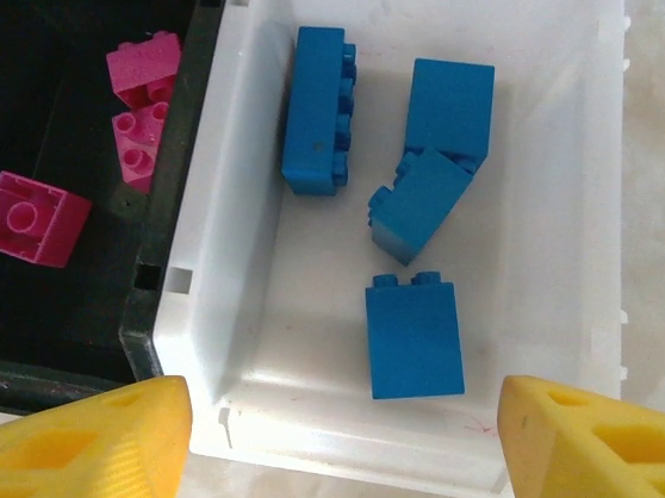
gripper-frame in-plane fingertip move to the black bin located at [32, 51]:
14.1 cm to the left, 5.1 cm up
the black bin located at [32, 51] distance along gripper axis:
15.6 cm
